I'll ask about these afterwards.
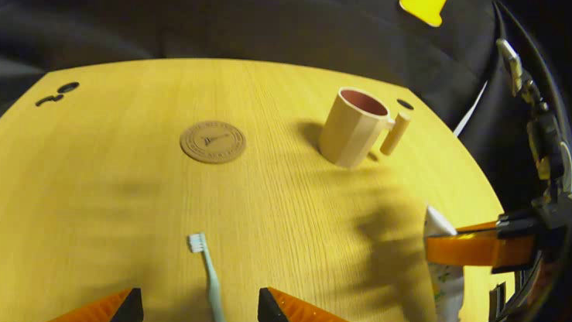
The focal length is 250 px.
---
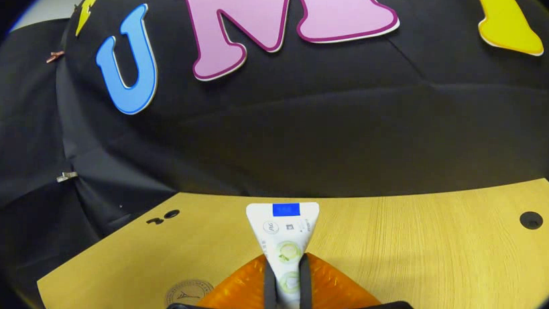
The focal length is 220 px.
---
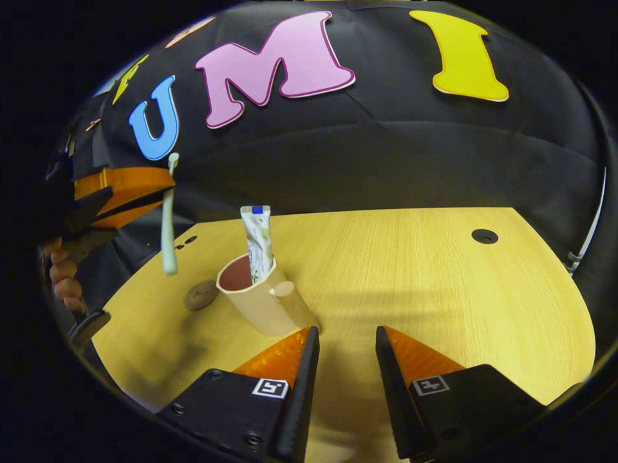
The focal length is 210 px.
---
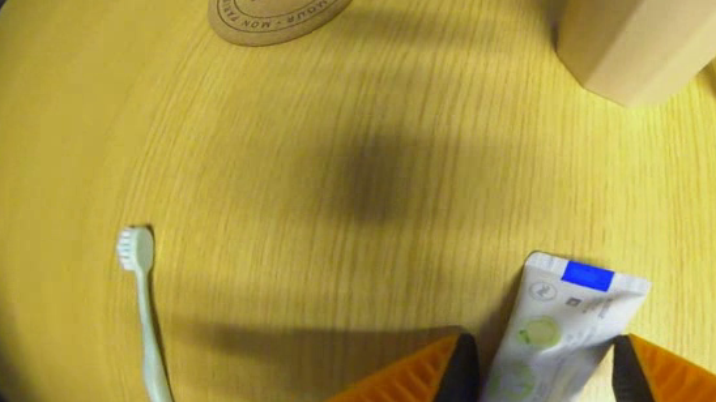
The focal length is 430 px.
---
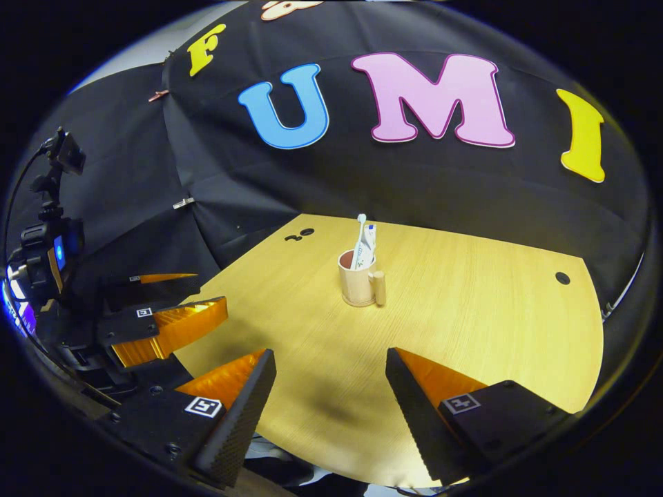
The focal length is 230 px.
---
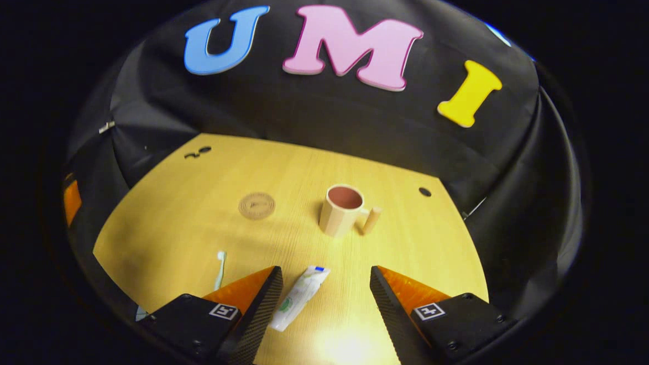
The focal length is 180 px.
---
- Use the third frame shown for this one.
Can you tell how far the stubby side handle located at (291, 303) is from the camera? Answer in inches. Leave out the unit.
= 7.4
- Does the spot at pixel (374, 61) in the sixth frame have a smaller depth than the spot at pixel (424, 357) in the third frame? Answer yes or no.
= no
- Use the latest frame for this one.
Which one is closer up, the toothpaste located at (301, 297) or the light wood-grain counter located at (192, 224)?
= toothpaste
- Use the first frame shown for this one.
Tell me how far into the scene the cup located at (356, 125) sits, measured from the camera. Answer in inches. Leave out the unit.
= 13.2
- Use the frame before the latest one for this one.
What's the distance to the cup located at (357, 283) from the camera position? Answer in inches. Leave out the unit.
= 17.4
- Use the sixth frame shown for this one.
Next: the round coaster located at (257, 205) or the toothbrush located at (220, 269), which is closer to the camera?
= toothbrush
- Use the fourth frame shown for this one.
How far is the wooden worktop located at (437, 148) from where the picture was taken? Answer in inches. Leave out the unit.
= 6.5
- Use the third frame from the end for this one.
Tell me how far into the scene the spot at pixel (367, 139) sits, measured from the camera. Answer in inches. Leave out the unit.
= 6.7
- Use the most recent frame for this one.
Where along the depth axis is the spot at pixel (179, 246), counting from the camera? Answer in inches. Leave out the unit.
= 9.8
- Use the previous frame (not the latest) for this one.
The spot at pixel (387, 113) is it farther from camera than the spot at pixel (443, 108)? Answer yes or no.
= yes
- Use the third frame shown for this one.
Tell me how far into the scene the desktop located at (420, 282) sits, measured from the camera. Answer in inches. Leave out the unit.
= 10.0
